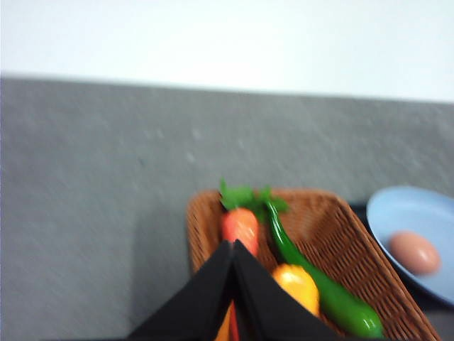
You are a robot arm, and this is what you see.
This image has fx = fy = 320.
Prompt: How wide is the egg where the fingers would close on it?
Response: 4.4 cm.

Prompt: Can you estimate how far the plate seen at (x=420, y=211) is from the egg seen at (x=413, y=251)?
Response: 13.3 cm.

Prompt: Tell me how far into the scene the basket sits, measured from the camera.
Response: 41.1 cm.

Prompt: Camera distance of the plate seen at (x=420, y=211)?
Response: 50.5 cm.

